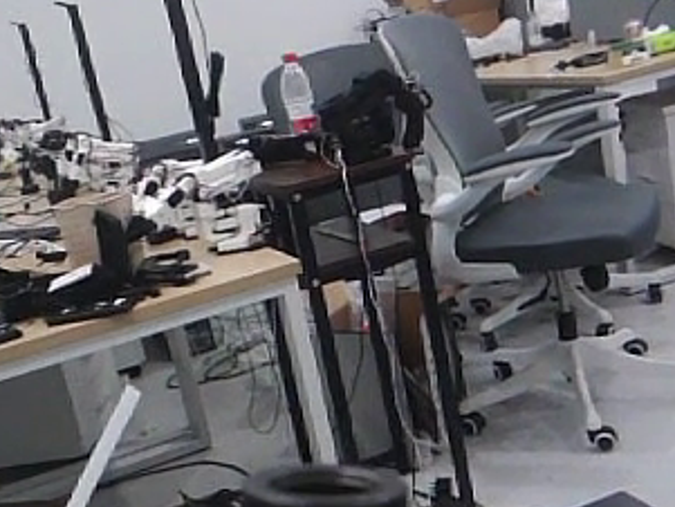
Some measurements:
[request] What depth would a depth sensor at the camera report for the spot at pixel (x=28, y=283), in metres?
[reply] approx. 2.01 metres
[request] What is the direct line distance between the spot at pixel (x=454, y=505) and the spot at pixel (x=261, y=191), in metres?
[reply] approx. 0.83 metres
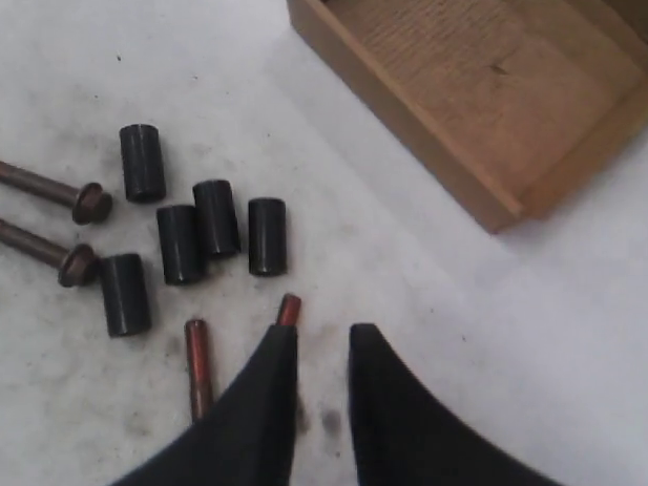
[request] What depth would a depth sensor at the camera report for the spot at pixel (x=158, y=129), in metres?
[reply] approx. 0.22 metres
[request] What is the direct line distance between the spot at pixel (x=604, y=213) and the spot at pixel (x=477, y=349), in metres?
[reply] approx. 0.09 metres
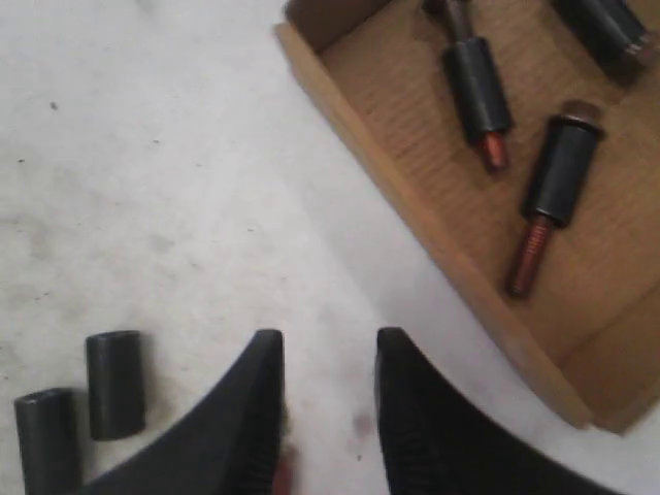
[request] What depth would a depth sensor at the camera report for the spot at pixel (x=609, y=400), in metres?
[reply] approx. 0.16 metres
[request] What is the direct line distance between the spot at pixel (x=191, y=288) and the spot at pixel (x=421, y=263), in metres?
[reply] approx. 0.09 metres
